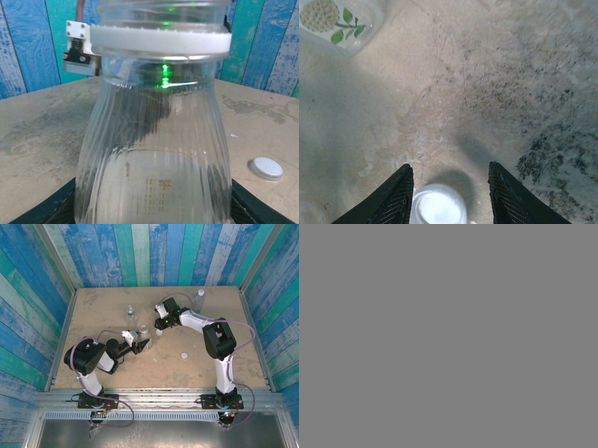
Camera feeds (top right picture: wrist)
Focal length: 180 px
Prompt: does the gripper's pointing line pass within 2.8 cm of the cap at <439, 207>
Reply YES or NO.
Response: NO

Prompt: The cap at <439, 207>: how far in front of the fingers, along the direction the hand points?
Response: 12 mm

